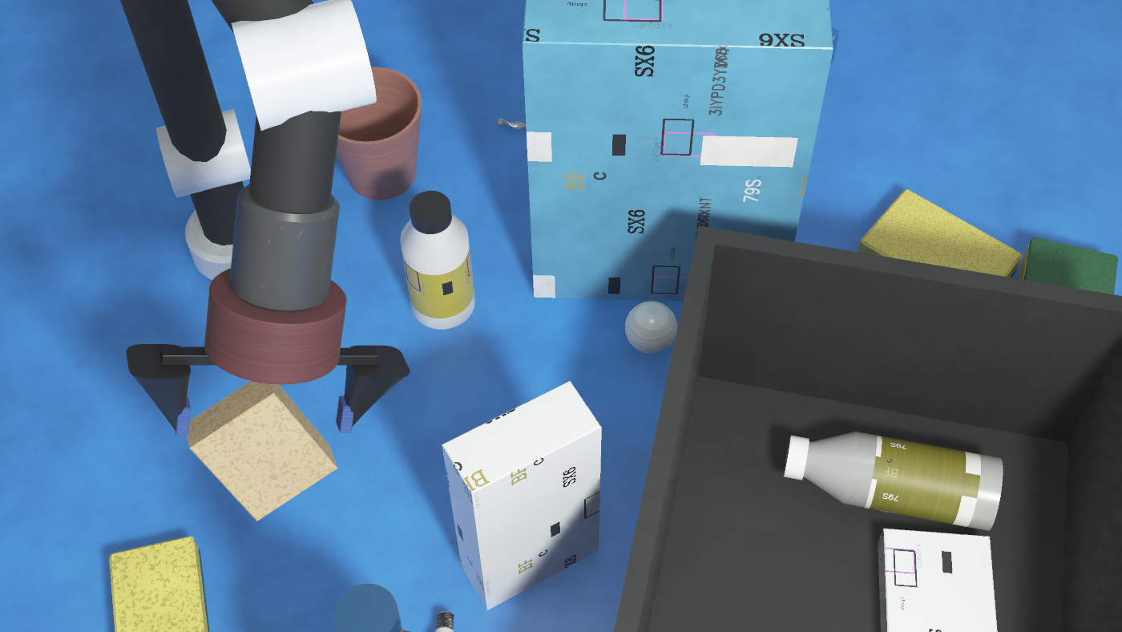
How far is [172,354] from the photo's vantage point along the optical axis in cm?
76.3

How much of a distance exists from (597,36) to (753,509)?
0.36m

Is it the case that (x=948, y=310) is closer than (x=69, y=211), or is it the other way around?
(x=948, y=310)

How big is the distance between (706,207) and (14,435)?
0.54m

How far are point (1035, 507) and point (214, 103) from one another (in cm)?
64.8

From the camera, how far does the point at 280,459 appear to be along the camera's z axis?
803 mm

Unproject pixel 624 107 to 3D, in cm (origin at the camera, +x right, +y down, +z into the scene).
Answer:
(4.2, -13.8, 97.1)

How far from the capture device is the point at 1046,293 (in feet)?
3.11

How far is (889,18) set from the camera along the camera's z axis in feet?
4.35

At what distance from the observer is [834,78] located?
128.6cm

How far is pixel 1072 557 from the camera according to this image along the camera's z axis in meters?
1.00

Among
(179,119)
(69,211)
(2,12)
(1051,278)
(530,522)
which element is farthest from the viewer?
(2,12)

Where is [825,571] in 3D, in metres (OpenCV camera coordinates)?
(0.184, 0.178, 1.023)

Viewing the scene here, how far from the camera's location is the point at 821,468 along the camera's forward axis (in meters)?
1.02

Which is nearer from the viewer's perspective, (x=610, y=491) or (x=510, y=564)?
(x=510, y=564)

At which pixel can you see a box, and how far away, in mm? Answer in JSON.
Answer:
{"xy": [526, 493], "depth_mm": 905}

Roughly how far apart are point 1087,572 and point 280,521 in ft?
1.81

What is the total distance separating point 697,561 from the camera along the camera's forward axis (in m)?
1.03
